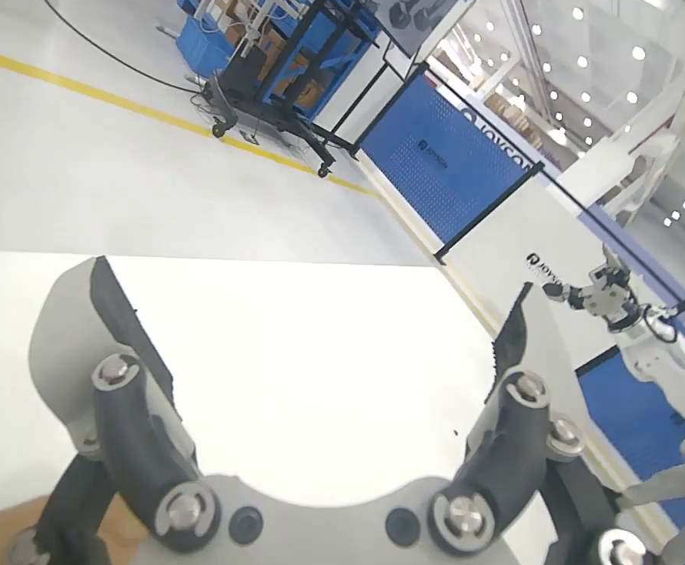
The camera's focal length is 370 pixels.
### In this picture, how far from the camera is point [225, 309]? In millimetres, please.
337 mm.

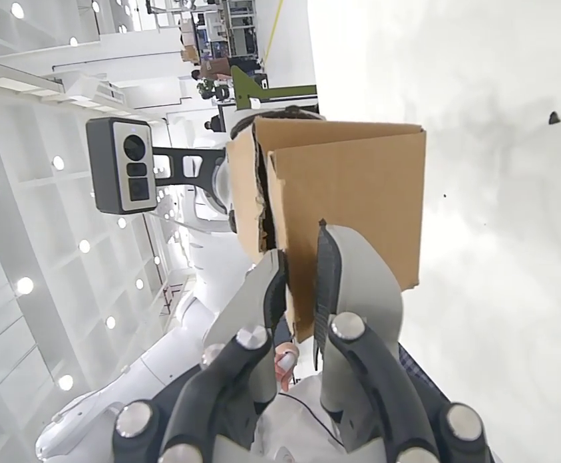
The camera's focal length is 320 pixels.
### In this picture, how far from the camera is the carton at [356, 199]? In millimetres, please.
135 mm.

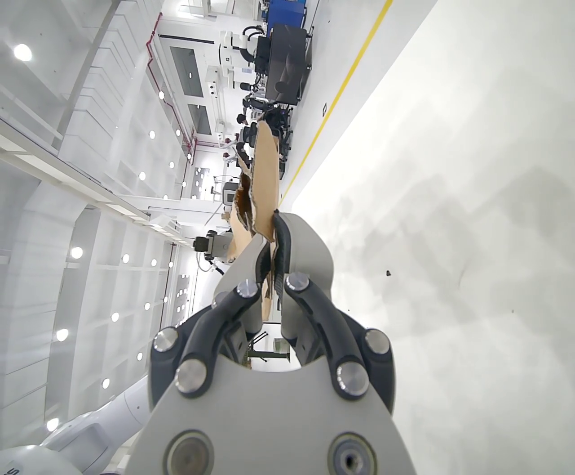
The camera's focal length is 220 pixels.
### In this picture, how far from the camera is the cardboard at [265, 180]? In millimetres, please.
123 mm.

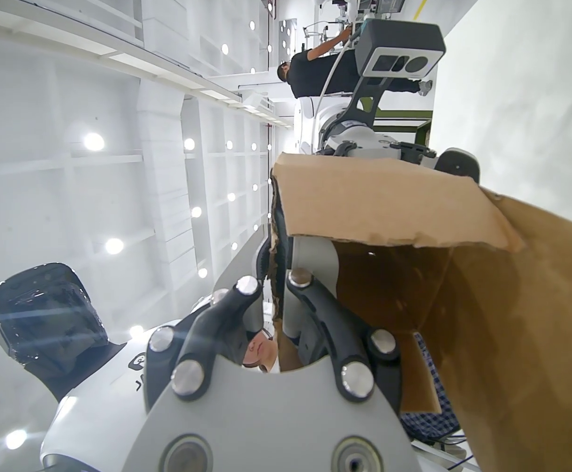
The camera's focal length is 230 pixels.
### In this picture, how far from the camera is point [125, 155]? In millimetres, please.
3720 mm.

